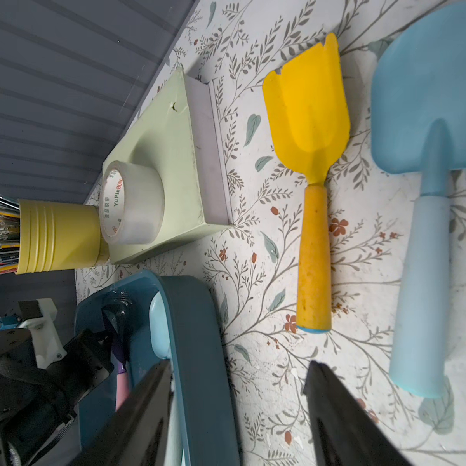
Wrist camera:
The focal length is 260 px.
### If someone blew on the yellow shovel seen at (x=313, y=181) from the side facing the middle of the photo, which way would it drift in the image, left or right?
right

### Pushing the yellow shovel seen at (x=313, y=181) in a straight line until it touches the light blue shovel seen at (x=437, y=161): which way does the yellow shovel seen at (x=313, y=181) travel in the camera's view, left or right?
right

